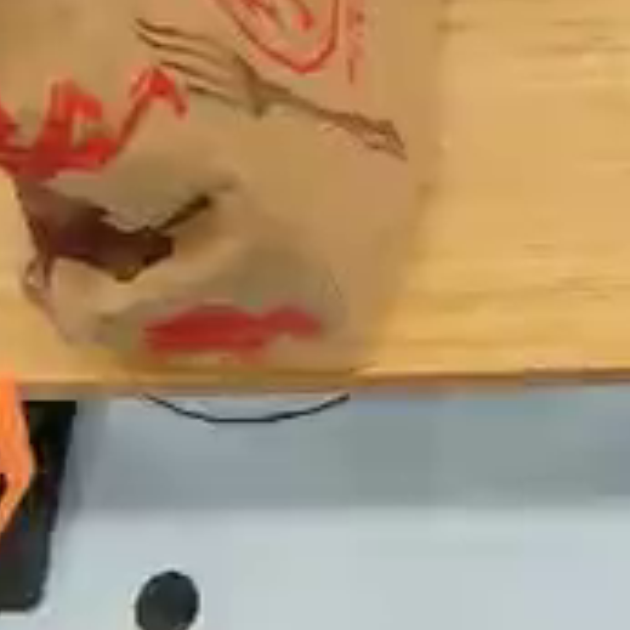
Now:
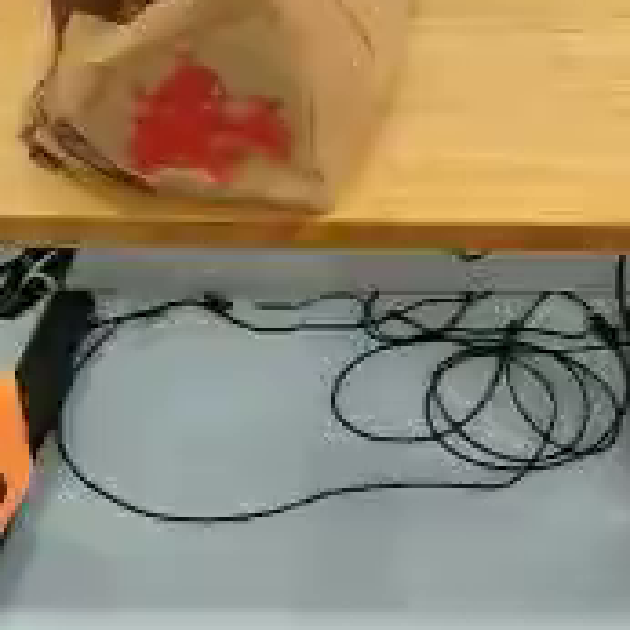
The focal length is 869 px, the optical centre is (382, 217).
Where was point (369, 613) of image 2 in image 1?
[413, 504]
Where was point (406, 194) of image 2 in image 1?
[440, 333]
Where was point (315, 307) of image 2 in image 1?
hidden
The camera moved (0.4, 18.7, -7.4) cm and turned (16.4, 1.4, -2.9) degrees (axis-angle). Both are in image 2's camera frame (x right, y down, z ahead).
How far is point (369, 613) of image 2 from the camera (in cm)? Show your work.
Match in image 1: (413, 504)
Lens distortion: small
Without the rotation = (413, 504) rotated by (-16.4, -1.4, 2.9) degrees = (371, 819)
Disparity in y = 819 - 613 = 206 px
Pixels from centre = 819 - 217 = 602 px
Depth = (focal length · move down - pixels from centre · move ahead) / disparity = (869 · 18.7 - 602 · (-7.4)) / 206 = (16250.3 - (-4454.8)) / 206 = 20705.1 / 206 = 100.5 cm
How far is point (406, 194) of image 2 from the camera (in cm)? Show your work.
Match in image 1: (440, 333)
Lens distortion: small
Without the rotation = (440, 333) rotated by (-16.4, -1.4, 2.9) degrees = (409, 606)
Disparity in y = 606 - 194 = 412 px
Pixels from centre = 606 - 217 = 389 px
Depth = (focal length · move down - pixels from centre · move ahead) / disparity = (869 · 18.7 - 389 · (-7.4)) / 412 = (16250.3 - (-2878.6)) / 412 = 19128.9 / 412 = 46.4 cm
